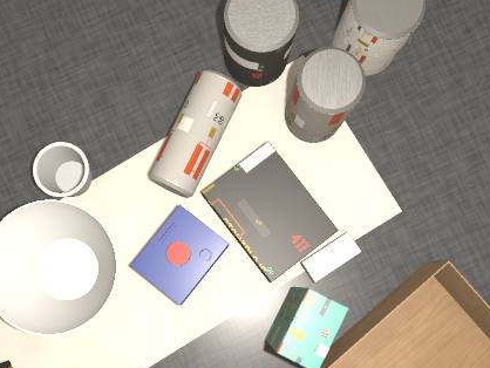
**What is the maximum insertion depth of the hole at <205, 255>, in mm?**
11

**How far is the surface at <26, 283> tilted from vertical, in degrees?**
29

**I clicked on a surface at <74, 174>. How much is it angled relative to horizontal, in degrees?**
0

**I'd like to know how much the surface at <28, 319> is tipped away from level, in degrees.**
67

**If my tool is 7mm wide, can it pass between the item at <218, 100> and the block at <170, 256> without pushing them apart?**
Yes.

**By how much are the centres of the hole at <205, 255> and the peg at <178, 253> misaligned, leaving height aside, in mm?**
28

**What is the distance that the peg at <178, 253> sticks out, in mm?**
9

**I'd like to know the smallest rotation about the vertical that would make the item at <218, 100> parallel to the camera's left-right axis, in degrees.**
64

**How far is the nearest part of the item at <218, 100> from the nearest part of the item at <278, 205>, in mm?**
7

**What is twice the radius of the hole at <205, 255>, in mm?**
13

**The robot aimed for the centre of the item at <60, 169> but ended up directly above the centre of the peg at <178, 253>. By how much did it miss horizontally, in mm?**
153

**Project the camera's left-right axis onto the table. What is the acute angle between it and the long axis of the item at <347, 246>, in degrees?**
33

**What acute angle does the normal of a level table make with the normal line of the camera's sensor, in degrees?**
10

